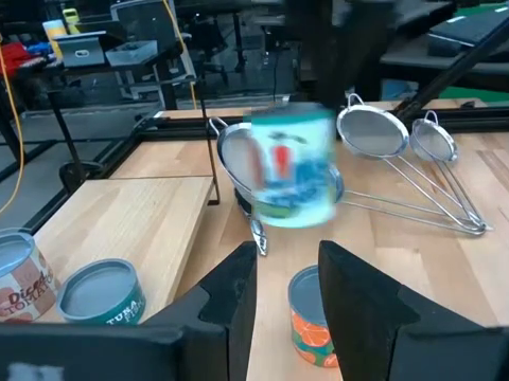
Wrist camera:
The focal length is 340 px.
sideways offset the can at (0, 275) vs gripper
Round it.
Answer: Roughly 21 cm left for the can at (0, 275).
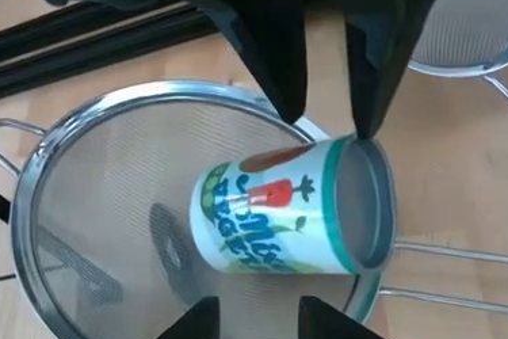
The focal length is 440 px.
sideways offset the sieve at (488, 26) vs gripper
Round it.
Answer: Roughly 14 cm right for the sieve at (488, 26).
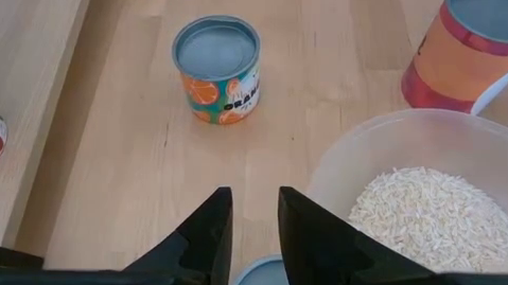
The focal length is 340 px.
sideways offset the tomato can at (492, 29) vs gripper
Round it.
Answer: Roughly 15 cm right for the tomato can at (492, 29).
